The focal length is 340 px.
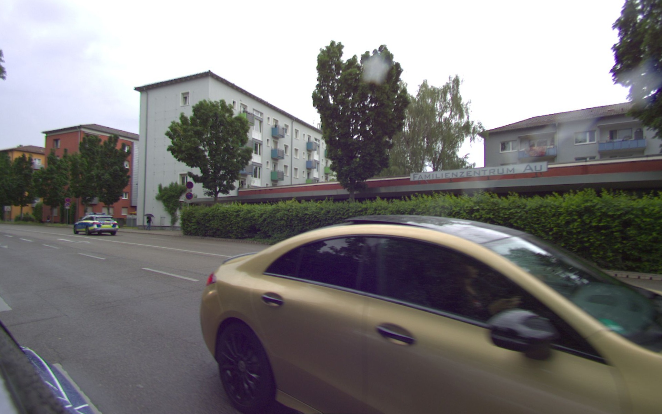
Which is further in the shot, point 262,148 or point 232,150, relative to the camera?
point 262,148

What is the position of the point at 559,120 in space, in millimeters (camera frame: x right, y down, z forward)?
(26645, -9400, 39208)

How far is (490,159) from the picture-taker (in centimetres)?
4413

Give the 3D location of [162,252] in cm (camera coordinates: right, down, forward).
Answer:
(-663, 181, 1392)

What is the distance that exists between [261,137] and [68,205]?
28.5 meters

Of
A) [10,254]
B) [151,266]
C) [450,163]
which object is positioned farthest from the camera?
[450,163]

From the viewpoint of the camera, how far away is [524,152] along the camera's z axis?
4100cm

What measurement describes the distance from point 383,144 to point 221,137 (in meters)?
13.1

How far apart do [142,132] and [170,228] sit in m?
11.4

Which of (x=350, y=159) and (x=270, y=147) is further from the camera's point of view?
(x=270, y=147)

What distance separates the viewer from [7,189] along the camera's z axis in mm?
58014

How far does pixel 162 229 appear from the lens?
3622cm

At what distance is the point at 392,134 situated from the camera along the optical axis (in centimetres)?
1776

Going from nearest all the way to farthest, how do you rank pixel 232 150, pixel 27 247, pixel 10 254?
pixel 10 254 < pixel 27 247 < pixel 232 150

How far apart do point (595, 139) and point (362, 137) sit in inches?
1334

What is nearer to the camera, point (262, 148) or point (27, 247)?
point (27, 247)

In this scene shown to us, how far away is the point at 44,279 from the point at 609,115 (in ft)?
156

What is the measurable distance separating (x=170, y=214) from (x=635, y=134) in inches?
1933

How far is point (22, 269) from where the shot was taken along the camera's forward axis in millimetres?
9602

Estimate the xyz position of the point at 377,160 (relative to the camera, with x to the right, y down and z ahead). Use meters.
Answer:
(2.61, -2.25, 17.56)

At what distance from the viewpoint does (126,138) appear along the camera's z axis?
61142 millimetres

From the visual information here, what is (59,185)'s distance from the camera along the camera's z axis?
49.5 meters

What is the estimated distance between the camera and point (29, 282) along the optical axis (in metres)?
7.69
